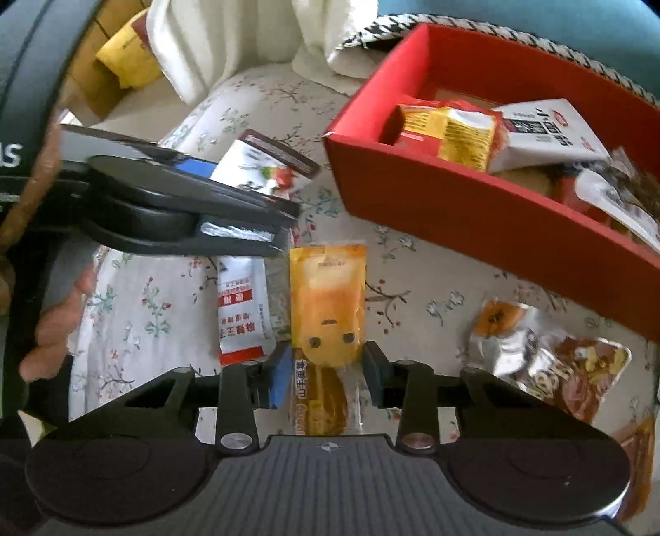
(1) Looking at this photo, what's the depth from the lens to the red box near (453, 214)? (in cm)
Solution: It's 14.6 cm away.
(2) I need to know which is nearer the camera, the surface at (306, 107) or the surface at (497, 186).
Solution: The closer one is the surface at (497, 186).
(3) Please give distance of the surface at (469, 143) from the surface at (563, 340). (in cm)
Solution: About 12.7 cm apart.
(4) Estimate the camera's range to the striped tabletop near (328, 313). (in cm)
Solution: I can't tell, because I don't see any striped tabletop.
